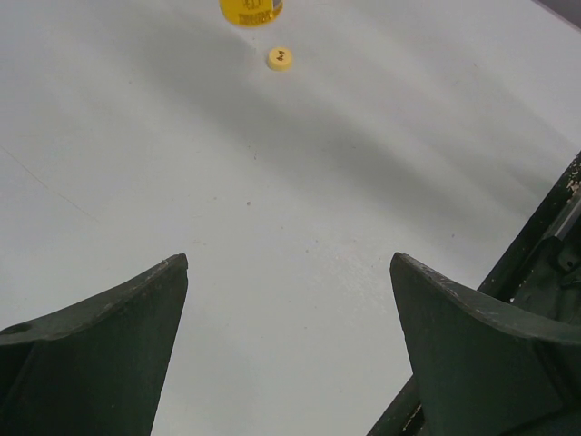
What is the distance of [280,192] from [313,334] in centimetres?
15.9

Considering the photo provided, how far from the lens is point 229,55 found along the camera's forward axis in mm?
458

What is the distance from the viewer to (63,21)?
0.458 metres

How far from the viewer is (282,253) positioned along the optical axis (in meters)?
0.384

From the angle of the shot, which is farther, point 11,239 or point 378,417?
point 11,239

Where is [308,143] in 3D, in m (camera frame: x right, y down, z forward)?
(0.017, -0.093, 0.427)

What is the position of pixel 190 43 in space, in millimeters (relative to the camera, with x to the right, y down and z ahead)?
(-135, -232, 461)

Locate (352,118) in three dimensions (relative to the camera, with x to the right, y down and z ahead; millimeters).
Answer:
(73, -127, 441)

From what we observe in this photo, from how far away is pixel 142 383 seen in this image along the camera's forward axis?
0.108m

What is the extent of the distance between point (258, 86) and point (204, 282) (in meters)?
0.250

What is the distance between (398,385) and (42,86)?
1.740 feet

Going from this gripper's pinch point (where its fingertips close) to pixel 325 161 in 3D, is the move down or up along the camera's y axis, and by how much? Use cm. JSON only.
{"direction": "up", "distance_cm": 8.8}

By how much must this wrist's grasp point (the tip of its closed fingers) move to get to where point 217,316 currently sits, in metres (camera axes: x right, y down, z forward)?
(-0.076, 0.080, 0.211)

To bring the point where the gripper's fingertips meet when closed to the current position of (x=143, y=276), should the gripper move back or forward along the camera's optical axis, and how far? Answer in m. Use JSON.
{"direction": "back", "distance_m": 0.028}

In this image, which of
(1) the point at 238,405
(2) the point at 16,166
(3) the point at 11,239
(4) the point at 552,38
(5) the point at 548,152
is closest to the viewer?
(1) the point at 238,405

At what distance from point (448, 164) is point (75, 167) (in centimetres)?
43.7

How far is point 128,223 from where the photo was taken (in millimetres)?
383

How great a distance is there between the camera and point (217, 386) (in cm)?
34.0

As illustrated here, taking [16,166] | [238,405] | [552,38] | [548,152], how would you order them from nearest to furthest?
[238,405] → [16,166] → [548,152] → [552,38]

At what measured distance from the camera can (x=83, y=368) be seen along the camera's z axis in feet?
0.259

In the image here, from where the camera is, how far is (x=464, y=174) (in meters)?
0.428

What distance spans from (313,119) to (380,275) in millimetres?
204

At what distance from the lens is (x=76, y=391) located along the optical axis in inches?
3.03

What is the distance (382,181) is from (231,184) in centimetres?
17.6

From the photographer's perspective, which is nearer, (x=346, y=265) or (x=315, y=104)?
(x=346, y=265)

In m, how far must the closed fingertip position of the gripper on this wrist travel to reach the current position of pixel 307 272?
0.234

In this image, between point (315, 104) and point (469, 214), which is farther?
point (315, 104)
